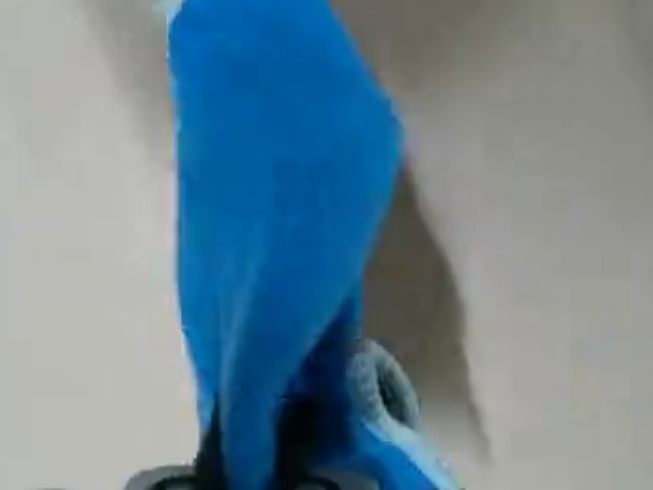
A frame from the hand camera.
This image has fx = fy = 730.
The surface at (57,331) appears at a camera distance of 24.0 centimetres.
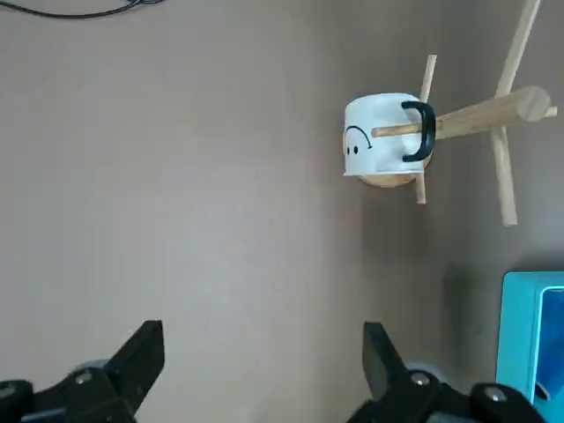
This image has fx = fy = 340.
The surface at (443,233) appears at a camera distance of 59.5 centimetres.
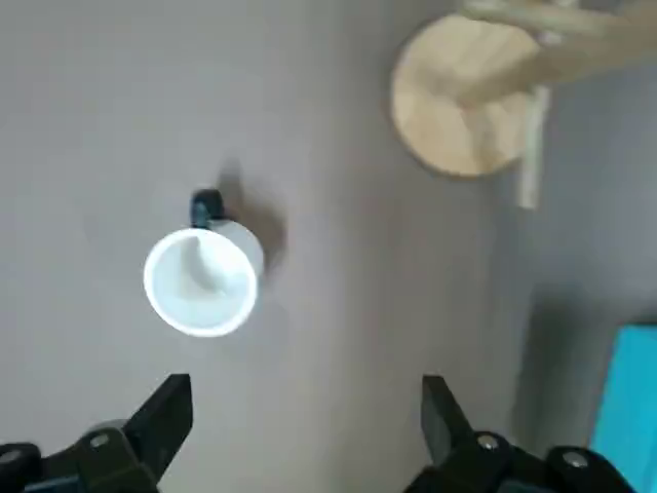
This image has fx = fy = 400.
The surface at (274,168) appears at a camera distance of 39.4 centimetres.
